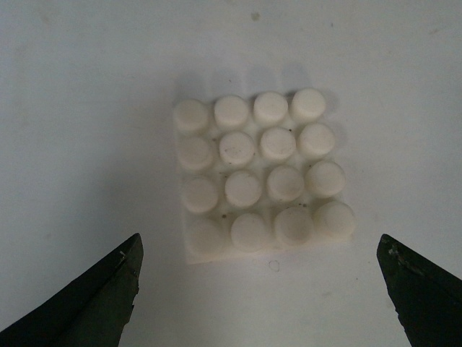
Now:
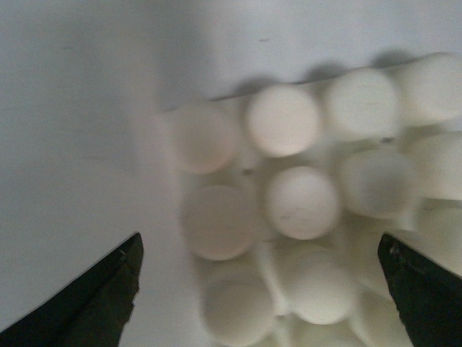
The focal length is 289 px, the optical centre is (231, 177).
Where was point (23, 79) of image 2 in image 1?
[107, 106]
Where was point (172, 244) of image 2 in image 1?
[167, 188]
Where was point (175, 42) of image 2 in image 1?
[183, 97]
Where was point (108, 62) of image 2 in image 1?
[149, 102]
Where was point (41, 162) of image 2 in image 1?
[108, 143]
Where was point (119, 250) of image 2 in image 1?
on the gripper
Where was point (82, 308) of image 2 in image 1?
on the gripper
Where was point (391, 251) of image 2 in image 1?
on the gripper
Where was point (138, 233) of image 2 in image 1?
on the gripper
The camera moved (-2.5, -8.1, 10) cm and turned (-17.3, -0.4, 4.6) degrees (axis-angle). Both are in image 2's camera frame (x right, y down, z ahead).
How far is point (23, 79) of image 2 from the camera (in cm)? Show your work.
Same point in image 1: (107, 106)
Lens distortion: small
Corrected for the turn = (107, 106) rotated by (17.3, 0.4, -4.6) degrees = (84, 15)
Parallax in y = 15 − 79 = -64 px
Pixels from centre = 15 − 177 = -162 px
Depth = (focal length × move down − pixels from centre × move ahead) ÷ parallax = (289 × (-8.1) − (-162) × 10) ÷ (-64) = (-2340.9 − (-1620)) ÷ (-64) = -720.9 ÷ (-64) = 11.3 cm
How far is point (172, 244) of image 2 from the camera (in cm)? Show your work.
Same point in image 1: (167, 188)
Lens distortion: small
Corrected for the turn = (167, 188) rotated by (17.3, 0.4, -4.6) degrees = (165, 104)
Parallax in y = 104 − 244 = -140 px
Pixels from centre = 104 − 177 = -73 px
Depth = (focal length × move down − pixels from centre × move ahead) ÷ parallax = (289 × (-8.1) − (-73) × 10) ÷ (-140) = (-2340.9 − (-730)) ÷ (-140) = -1610.9 ÷ (-140) = 11.5 cm
